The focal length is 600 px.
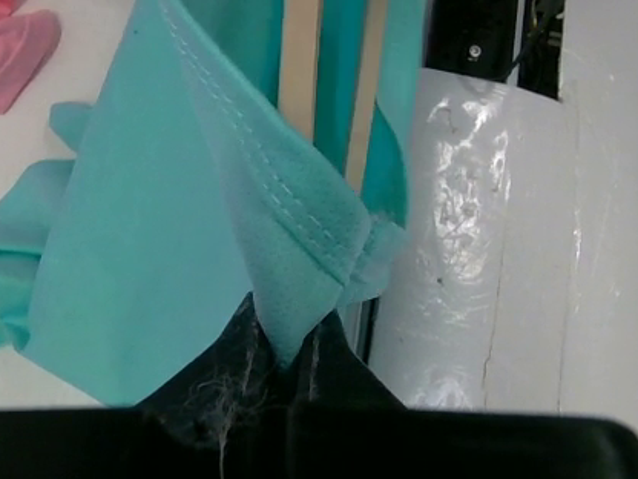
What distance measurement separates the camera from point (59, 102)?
0.466 metres

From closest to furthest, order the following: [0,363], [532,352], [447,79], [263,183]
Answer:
[263,183] → [0,363] → [532,352] → [447,79]

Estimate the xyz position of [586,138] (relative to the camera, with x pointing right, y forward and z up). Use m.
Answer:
(0.222, 0.498, 0.083)

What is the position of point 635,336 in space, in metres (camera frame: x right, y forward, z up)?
(0.247, 0.466, -0.076)

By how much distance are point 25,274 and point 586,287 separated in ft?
1.363

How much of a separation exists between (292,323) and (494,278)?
376mm

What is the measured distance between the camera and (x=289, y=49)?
0.370ft

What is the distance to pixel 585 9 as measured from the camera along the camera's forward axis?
52.3cm

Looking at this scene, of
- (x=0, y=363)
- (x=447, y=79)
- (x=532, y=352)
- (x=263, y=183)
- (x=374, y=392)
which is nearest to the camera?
(x=374, y=392)

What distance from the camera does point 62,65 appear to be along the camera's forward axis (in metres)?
0.472

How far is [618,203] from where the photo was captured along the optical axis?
0.489 metres

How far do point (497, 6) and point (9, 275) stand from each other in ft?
1.411

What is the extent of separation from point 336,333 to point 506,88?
435 mm

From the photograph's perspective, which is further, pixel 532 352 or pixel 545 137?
pixel 545 137

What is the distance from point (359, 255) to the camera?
0.120m

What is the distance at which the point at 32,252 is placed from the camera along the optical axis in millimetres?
414

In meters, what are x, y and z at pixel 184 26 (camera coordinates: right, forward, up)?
(-0.025, 0.111, 0.039)

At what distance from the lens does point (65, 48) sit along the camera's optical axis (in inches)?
18.70

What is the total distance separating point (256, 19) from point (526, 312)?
0.389 meters

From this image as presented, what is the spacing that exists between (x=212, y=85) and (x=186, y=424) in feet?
0.208

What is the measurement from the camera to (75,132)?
0.451 m

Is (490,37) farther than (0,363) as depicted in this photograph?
Yes

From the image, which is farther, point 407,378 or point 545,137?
point 545,137
